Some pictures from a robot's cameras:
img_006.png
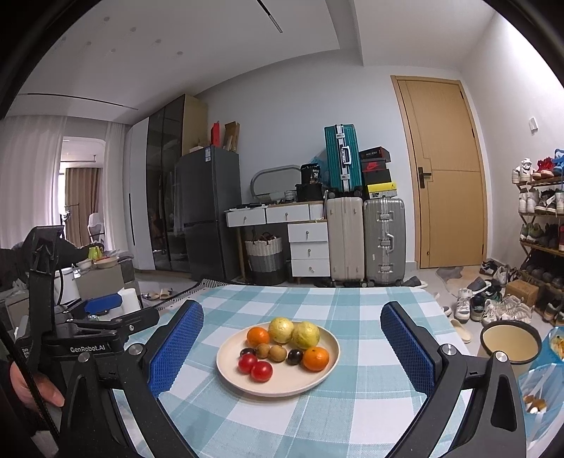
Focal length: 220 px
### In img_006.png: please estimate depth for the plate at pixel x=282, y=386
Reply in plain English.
Maybe 0.8 ft.

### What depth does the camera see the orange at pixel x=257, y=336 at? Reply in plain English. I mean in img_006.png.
Roughly 1.1 ft.

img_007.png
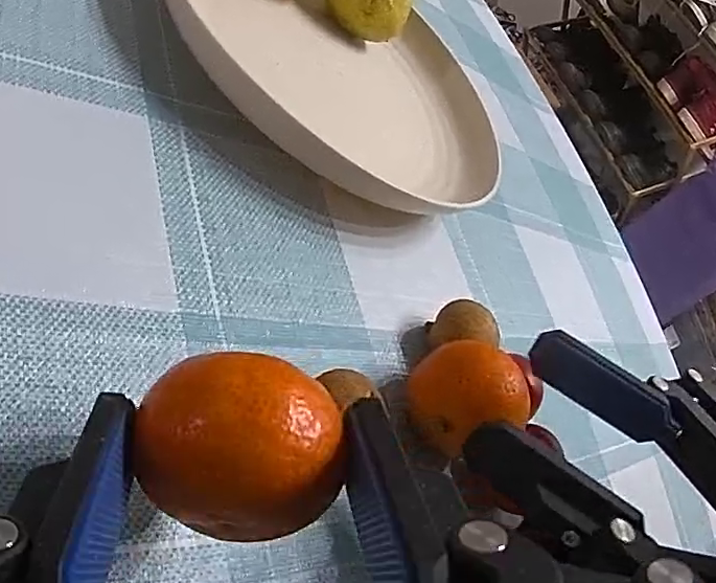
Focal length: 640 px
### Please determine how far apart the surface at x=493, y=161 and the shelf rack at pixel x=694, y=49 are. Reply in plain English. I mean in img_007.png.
I'd say 5.2 ft.

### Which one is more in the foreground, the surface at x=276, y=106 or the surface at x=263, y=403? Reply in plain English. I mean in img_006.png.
Looks like the surface at x=263, y=403.

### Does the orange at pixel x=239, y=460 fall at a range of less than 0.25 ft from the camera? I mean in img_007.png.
no

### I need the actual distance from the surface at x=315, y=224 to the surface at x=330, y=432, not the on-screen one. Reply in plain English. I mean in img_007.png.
That's roughly 0.4 ft.

